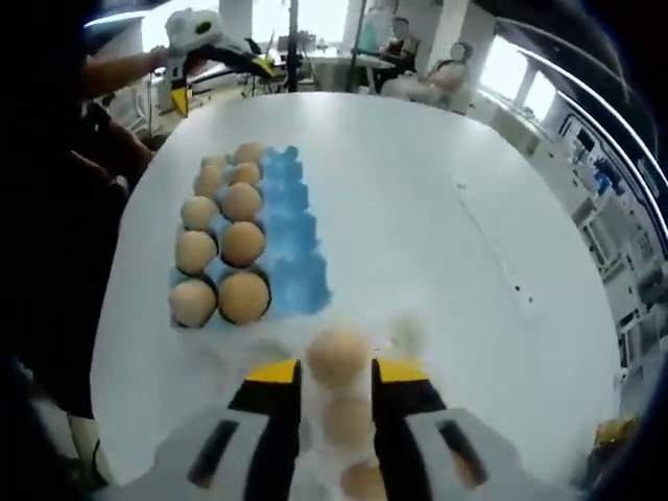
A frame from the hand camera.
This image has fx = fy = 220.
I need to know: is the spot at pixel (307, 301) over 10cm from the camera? yes
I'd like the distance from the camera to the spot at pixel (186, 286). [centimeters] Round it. 14
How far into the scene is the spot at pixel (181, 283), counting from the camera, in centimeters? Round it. 14
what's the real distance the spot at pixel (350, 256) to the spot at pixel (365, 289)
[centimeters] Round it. 4
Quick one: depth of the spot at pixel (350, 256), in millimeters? 225
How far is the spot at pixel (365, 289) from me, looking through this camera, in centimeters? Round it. 21
